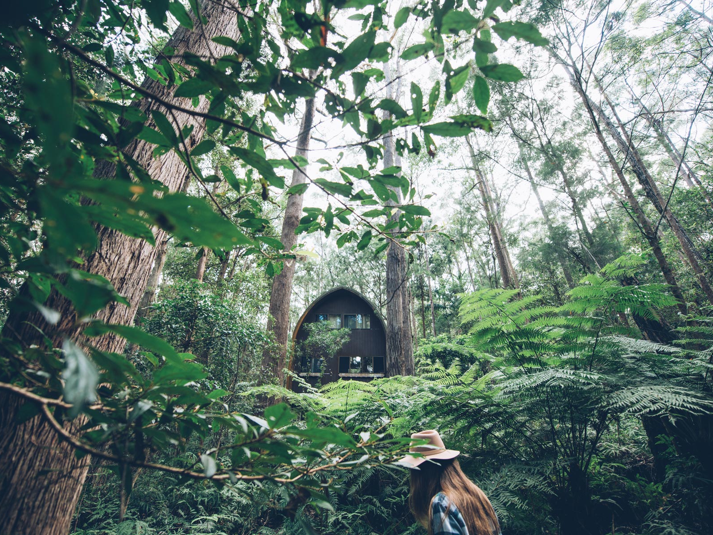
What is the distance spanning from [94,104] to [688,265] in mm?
13783

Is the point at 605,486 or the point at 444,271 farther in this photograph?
the point at 444,271

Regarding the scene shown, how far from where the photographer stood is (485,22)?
656 millimetres

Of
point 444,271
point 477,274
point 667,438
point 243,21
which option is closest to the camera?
point 243,21

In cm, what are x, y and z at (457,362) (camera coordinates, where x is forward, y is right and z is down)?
(342, 115, 108)

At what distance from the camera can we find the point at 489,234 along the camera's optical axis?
1144cm

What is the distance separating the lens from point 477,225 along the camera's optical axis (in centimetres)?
1414

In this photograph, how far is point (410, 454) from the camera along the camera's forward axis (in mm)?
705

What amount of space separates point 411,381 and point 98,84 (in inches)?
238

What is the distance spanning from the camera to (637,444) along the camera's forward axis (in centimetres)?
413

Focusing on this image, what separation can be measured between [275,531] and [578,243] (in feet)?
43.8

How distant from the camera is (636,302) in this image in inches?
92.8

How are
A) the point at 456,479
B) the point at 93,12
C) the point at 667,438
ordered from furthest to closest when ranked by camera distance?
the point at 667,438 > the point at 456,479 > the point at 93,12

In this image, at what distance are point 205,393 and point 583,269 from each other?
1211 centimetres

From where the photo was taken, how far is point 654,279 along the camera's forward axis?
9261mm

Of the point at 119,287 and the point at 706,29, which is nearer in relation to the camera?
the point at 119,287

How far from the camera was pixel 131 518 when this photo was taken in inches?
106

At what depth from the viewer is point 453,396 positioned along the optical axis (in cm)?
213

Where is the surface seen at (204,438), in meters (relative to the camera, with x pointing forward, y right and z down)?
(0.50, -0.26, 0.30)

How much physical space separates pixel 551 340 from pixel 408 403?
4.36 ft

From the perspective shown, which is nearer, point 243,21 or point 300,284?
point 243,21

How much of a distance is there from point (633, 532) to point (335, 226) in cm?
321

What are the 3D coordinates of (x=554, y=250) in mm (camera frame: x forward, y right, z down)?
(11999, 7780, -660)
